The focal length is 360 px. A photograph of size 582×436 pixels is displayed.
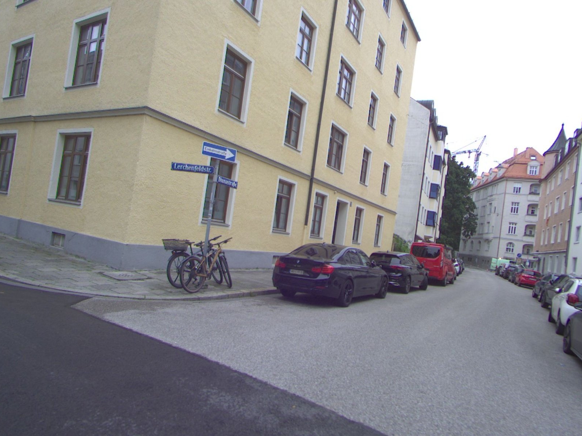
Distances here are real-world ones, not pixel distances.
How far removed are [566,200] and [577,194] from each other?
13.7ft

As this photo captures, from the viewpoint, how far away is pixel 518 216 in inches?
2691

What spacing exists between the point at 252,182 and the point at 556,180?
4647 centimetres

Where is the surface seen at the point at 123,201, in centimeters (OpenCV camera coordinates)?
(-419, -40, 926)

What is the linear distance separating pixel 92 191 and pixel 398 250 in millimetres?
22052

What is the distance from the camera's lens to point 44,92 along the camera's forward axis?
1224 cm

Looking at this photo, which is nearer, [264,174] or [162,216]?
[162,216]

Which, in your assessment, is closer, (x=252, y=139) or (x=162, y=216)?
(x=162, y=216)

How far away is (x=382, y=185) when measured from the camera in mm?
23713

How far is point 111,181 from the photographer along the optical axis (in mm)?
9668

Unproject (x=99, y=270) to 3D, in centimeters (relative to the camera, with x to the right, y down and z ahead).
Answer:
(-444, 119, 861)

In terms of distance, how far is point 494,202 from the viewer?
2867 inches

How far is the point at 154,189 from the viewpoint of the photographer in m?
9.55

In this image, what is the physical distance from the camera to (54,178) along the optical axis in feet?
37.4

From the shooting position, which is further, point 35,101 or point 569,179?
point 569,179

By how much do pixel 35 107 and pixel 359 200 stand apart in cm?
1492

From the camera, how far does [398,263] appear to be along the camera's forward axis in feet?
41.3

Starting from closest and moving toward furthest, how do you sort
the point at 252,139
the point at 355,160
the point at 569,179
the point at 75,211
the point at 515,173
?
the point at 75,211 → the point at 252,139 → the point at 355,160 → the point at 569,179 → the point at 515,173

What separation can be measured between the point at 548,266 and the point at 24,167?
5001 cm

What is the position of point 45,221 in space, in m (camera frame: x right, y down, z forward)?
(-7.41, 0.12, 11.34)

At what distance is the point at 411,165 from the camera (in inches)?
1411

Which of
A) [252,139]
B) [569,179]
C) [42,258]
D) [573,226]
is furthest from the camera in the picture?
[569,179]

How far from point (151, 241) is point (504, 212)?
75872 mm
